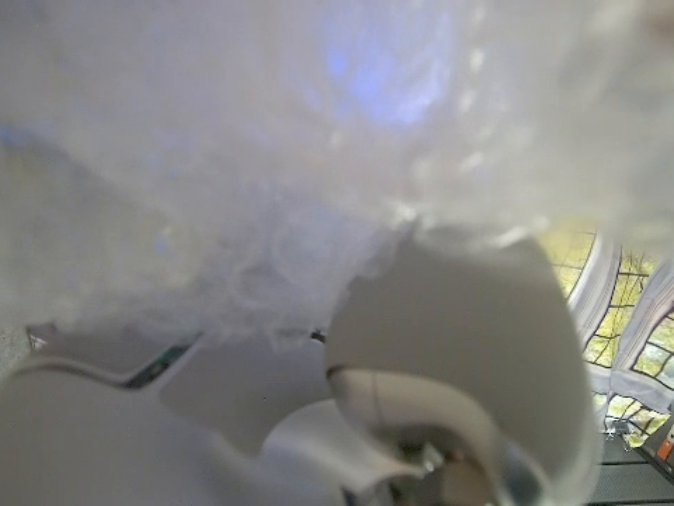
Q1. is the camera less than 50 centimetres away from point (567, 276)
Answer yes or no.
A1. no

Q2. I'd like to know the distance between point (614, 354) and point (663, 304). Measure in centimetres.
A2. 15.9 centimetres

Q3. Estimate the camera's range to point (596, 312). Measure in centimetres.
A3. 69.5 centimetres

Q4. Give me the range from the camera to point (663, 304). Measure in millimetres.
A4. 747 millimetres

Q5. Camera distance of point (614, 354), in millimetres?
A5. 762 millimetres

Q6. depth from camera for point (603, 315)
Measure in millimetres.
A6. 702 millimetres

